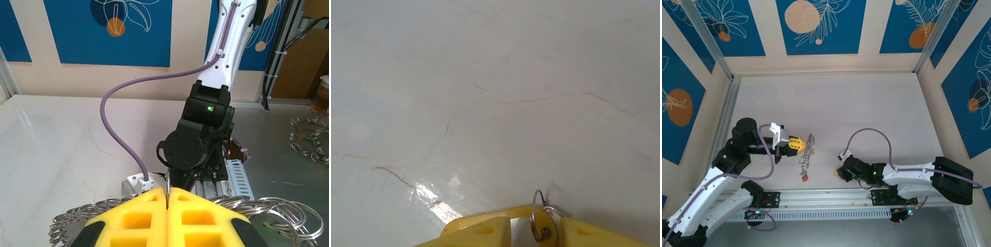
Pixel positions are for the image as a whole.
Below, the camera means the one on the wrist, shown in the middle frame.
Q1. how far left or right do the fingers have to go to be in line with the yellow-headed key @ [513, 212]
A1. left: 0.9 cm

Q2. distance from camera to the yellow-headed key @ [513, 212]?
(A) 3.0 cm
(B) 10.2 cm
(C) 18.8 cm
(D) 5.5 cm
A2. B

